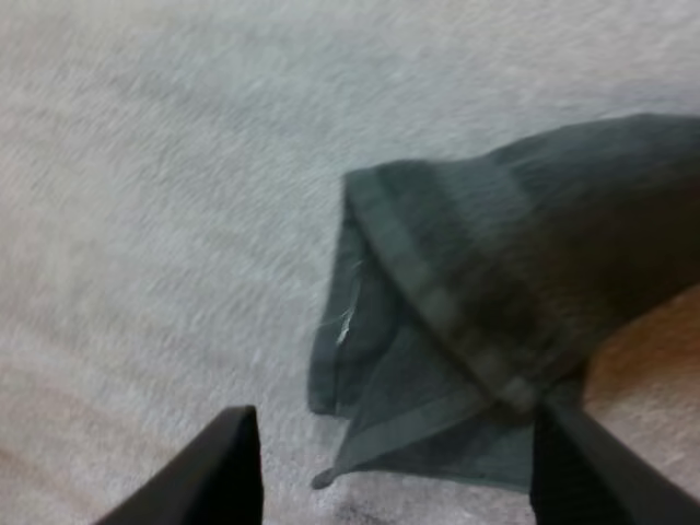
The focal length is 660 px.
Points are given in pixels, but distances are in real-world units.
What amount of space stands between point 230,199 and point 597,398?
22.2 cm

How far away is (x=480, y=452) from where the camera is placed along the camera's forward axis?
32.5cm

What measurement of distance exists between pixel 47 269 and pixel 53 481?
0.127 meters

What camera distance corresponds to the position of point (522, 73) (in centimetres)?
33.9

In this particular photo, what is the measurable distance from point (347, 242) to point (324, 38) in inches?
4.65

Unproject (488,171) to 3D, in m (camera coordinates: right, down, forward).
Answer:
(0.066, -0.051, 0.338)

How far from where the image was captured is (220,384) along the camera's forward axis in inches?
14.46

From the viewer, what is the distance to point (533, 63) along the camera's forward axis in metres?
0.338

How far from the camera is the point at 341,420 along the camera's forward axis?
34.6 centimetres

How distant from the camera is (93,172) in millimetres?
417

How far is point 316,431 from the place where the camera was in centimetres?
34.8

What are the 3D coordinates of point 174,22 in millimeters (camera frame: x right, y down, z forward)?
(-113, -154, 413)

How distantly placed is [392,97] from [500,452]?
191 millimetres

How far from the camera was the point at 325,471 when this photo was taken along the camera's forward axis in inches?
13.57

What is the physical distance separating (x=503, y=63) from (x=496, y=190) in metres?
0.067

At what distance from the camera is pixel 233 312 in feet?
1.219

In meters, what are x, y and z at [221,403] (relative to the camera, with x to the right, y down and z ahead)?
(-0.075, 0.072, 0.366)

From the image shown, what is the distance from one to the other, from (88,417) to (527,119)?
296 millimetres

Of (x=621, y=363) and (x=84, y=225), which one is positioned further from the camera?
(x=84, y=225)
